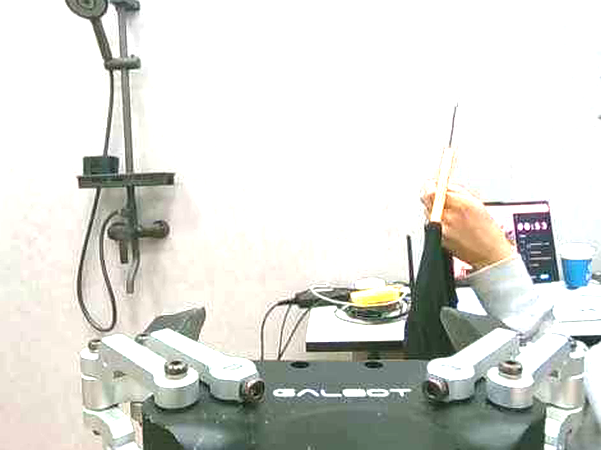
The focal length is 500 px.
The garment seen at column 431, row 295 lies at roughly 0.58 m from the camera.
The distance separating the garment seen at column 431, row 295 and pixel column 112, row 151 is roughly 1.31 m.
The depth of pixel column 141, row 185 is 1.50 m.
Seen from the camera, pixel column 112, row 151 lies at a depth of 1.61 m.
